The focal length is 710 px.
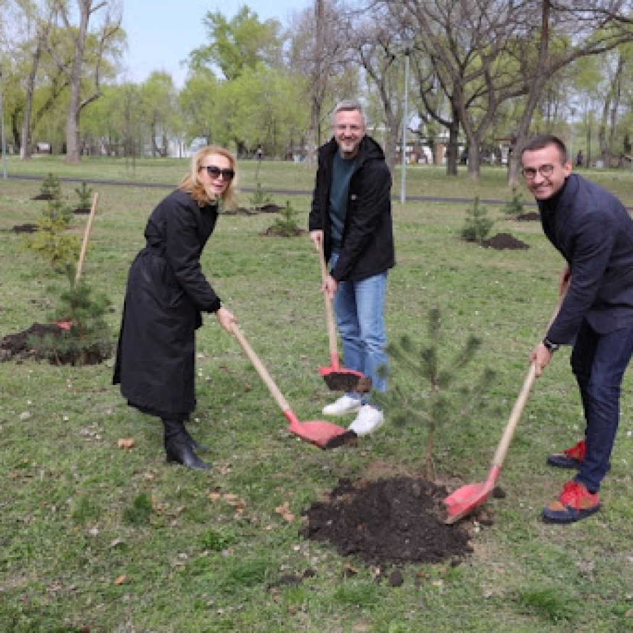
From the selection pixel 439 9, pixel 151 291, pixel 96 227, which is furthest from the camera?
pixel 439 9

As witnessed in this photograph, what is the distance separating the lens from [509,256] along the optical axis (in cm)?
1205

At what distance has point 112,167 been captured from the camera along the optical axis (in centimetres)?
3738

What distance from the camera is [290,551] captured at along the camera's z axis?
339 cm

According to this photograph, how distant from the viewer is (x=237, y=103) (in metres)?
54.6

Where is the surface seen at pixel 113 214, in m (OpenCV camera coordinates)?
(-4.65, -2.34, 16.20)

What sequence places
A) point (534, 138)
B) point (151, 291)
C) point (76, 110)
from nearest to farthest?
point (534, 138) < point (151, 291) < point (76, 110)

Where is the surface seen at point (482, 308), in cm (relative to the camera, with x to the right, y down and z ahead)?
(197, -10, 841)

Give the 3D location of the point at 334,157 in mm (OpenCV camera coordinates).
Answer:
(115, -1000, 4445)

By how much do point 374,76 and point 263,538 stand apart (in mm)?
28647

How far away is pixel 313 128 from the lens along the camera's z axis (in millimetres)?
38312

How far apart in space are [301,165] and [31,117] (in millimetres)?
25269

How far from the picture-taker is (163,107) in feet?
204

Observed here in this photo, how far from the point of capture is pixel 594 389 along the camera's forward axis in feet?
12.0

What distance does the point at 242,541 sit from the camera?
348 cm

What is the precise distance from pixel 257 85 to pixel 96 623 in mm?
49813

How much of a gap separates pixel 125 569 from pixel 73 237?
652cm

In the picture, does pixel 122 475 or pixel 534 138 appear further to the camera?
pixel 122 475

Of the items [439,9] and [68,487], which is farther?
[439,9]

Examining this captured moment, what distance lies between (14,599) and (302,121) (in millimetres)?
50788

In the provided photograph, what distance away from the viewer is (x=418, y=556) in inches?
129

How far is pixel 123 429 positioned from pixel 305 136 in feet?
227

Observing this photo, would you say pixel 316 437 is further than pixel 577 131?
No
